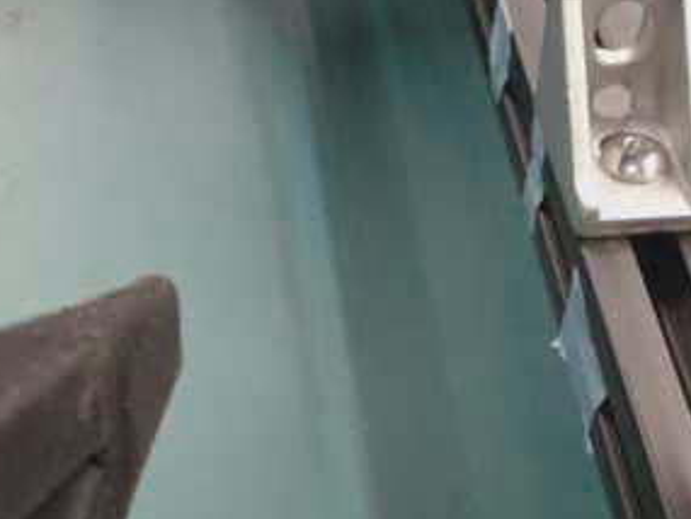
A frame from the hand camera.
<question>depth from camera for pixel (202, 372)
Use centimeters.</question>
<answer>~22.9 centimetres</answer>
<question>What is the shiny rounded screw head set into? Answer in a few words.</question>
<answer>the silver metal bracket</answer>
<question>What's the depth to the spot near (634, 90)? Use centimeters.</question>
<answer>~21.4 centimetres</answer>
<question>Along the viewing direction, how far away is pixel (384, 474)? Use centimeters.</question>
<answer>~21.6 centimetres</answer>
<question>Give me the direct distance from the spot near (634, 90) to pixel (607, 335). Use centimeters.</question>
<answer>~4.2 centimetres</answer>
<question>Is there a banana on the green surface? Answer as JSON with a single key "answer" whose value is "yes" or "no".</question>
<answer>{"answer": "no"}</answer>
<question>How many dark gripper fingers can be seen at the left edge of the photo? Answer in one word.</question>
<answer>One</answer>
